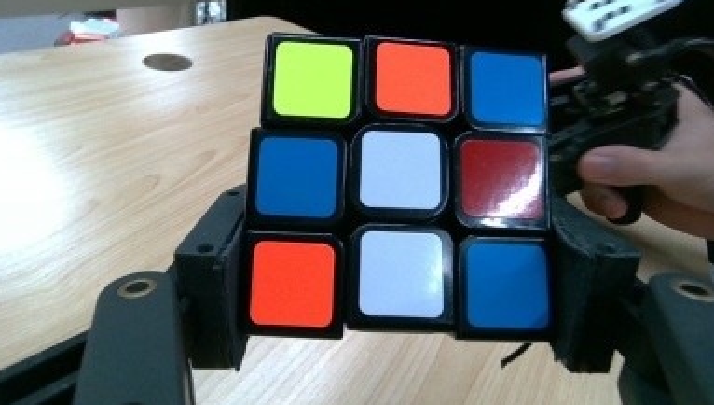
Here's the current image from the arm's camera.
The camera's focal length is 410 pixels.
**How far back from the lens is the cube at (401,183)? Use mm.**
81

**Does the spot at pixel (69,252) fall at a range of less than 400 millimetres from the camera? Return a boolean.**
true

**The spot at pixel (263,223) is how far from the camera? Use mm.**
82

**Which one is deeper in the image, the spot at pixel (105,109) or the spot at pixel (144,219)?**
spot at pixel (105,109)

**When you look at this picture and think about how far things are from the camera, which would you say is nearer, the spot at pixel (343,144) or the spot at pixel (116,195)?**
spot at pixel (343,144)

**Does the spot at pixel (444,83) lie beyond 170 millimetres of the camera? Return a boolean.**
false

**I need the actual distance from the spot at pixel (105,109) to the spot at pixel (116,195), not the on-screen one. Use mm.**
117

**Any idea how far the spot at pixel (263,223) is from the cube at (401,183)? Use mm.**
29

